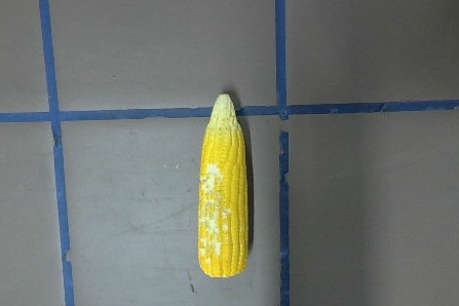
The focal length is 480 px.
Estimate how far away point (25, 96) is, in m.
0.497
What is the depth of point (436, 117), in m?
0.495
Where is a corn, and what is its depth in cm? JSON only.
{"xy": [223, 181], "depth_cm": 46.3}
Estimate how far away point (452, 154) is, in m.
0.503
